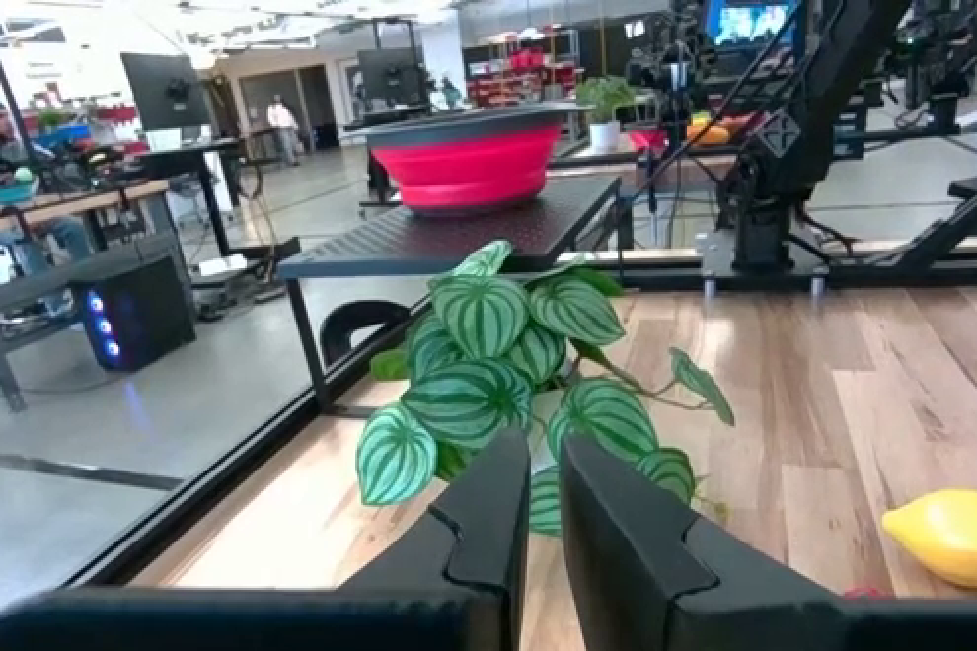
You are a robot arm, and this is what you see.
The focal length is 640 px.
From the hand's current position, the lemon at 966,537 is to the right.
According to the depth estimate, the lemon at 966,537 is 11.2 inches from the camera.
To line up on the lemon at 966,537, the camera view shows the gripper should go down.
